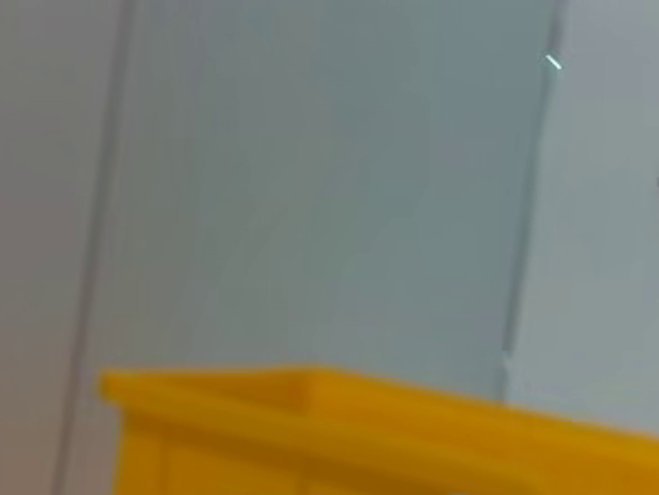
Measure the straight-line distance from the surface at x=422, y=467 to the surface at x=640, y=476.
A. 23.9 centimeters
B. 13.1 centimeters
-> B. 13.1 centimeters
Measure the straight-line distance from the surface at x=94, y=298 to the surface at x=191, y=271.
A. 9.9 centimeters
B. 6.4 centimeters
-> B. 6.4 centimeters
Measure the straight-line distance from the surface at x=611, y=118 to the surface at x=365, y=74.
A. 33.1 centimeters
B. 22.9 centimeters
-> B. 22.9 centimeters
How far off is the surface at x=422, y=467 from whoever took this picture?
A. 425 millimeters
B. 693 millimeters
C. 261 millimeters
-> A. 425 millimeters
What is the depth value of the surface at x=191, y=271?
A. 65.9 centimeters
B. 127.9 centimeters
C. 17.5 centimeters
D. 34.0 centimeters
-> A. 65.9 centimeters
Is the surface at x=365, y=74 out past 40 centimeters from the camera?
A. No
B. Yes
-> B. Yes
